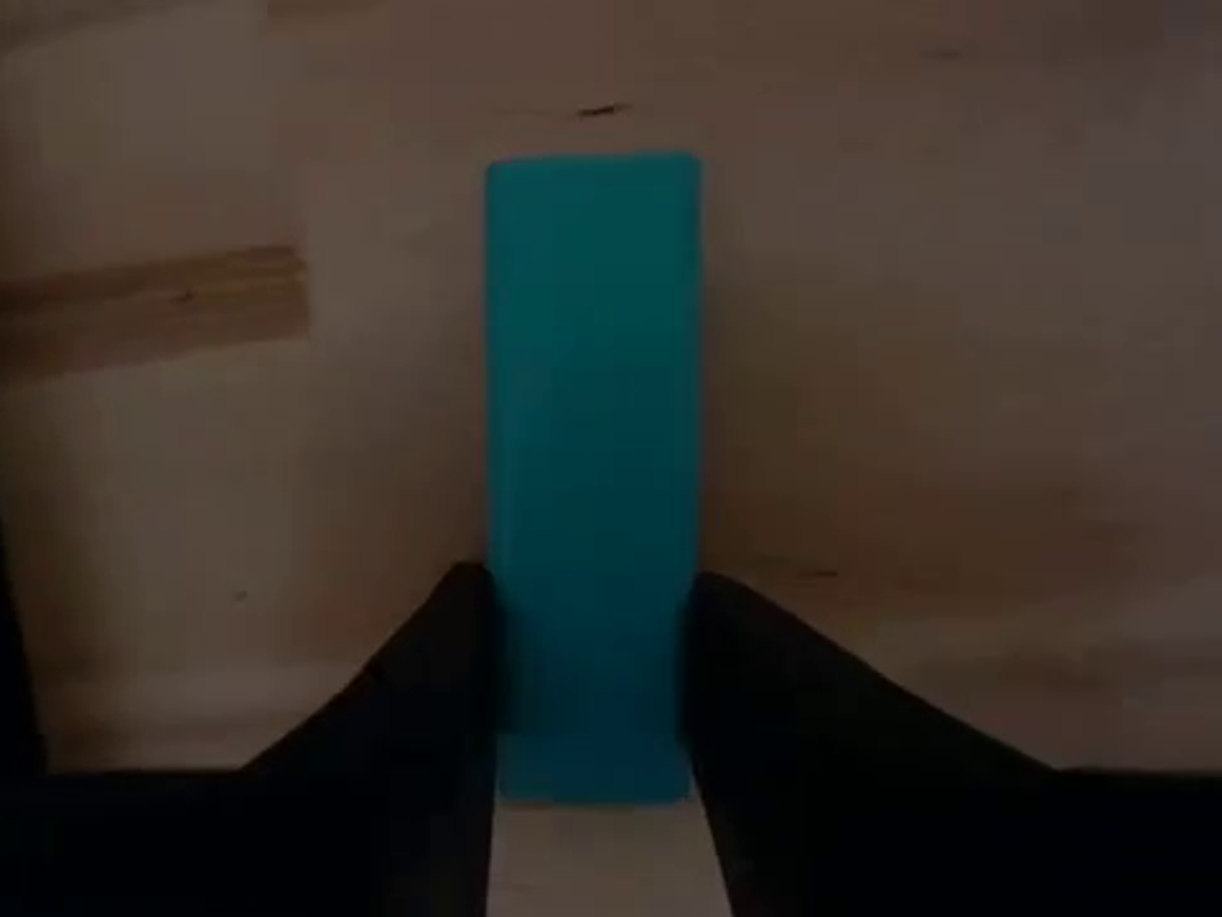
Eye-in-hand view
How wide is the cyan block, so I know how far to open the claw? 2.2 cm.
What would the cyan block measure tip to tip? 6.9 cm.
